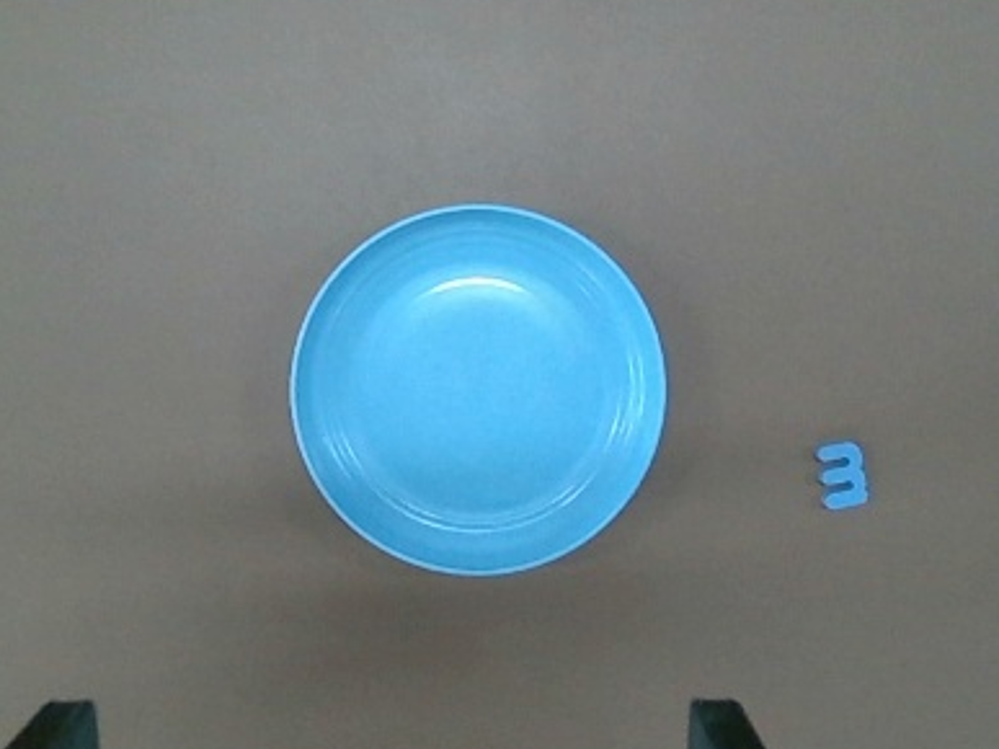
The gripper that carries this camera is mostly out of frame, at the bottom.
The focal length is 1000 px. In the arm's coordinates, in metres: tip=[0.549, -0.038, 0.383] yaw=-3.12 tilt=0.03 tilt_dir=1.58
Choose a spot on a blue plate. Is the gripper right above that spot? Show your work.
Blue plate: at (478, 365)
Going straight down, the gripper lands at: (442, 374)
Error right in the image ≈ 0.020 m
Error up in the image ≈ 0.005 m
Image right, in the arm's axes = (cos(yaw), sin(yaw)) = (cos(-3.12), sin(-3.12)) = (-1.000, -0.022)
Image up, in the arm's axes = (-sin(yaw), cos(yaw)) = (0.022, -1.000)
Move = error right * image right + error up * image up = 0.020 * (-1.000, -0.022) + 0.005 * (0.022, -1.000) = (-0.020, -0.005) m
Goal = tip + move = (0.549, -0.038) + (-0.020, -0.005) = (0.529, -0.043) m
Distance to move = sqrt((-0.020)^2 + (-0.005)^2) = 0.021 m
Lined up (within 0.02 m)? 0.021 >= 0.02, so no
